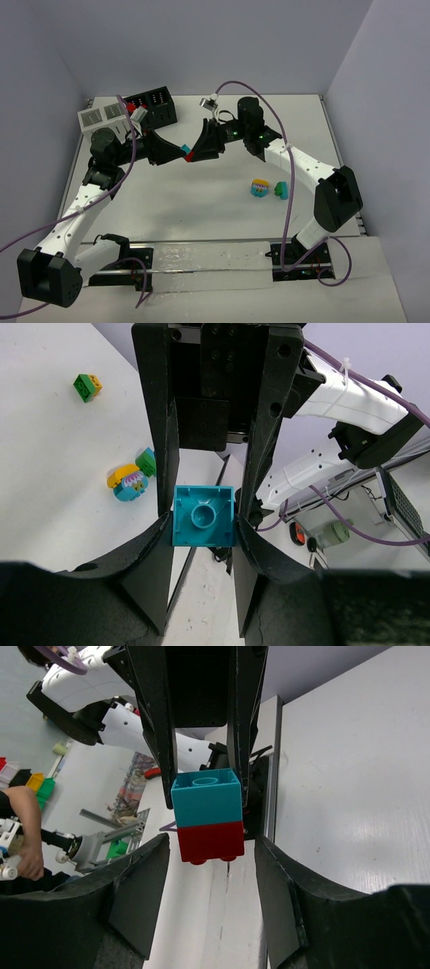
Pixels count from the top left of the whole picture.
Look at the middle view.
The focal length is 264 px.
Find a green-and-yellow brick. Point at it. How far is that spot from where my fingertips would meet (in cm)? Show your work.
Where the fingertips would meet: pixel (203, 517), depth ≈ 14.9 cm
Green-and-yellow brick: pixel (87, 385), depth ≈ 53.0 cm
Forward = object depth - fingertip depth = 53.0 - 14.9 = 38.1 cm
Right of the fingertips ≈ -25.1 cm
Down from the fingertips ≈ -22.1 cm
Distance = √(forward² + right² + down²) = √(38.1² + (-25.1)² + (-22.1)²) = 50.7 cm
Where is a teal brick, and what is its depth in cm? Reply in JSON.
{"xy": [204, 517], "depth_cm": 13.7}
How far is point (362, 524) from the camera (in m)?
0.926
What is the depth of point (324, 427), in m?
0.767
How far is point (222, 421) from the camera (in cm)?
20.1
